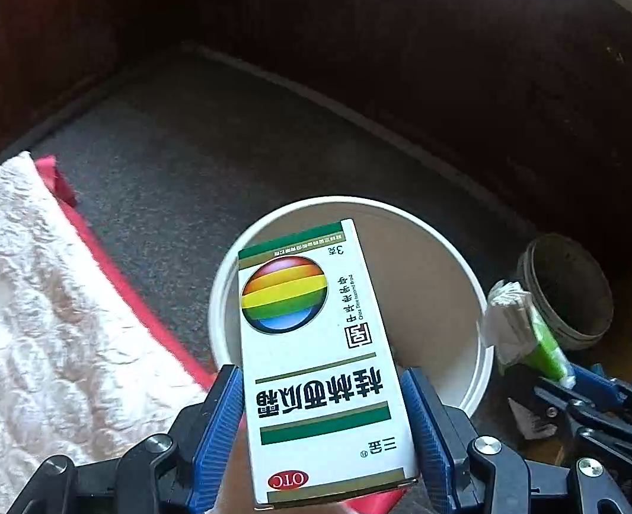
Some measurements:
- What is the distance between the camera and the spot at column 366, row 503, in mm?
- 135 millimetres
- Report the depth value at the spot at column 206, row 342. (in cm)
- 73.3 centimetres
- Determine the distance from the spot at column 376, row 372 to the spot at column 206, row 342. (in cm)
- 69.2 centimetres
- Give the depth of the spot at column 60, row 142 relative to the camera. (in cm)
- 101.8 centimetres
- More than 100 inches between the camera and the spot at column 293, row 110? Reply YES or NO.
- NO
